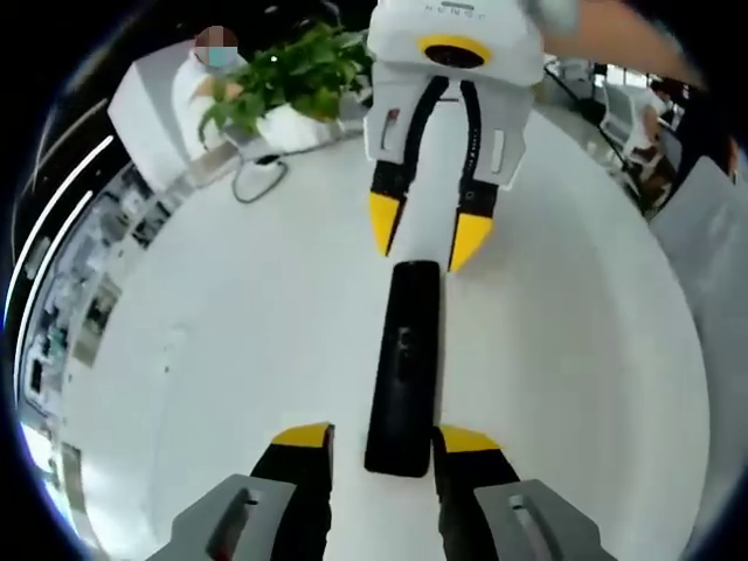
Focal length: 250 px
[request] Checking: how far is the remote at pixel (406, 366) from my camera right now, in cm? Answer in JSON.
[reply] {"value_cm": 15.4}
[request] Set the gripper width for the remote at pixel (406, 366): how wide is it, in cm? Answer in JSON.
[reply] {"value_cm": 4.0}
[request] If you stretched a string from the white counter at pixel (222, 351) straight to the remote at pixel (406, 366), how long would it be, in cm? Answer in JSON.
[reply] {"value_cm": 18.8}
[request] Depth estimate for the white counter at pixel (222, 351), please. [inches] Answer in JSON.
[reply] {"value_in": 8.2}
